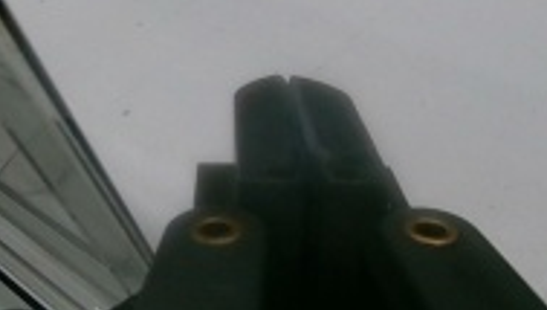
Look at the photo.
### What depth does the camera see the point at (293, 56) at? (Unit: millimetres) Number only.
292

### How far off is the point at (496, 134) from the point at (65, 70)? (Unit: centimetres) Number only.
19.3

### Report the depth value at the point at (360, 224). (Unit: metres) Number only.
0.079

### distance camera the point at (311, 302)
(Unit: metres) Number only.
0.081

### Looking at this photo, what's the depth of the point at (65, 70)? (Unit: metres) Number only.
0.293

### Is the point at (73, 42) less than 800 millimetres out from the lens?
yes

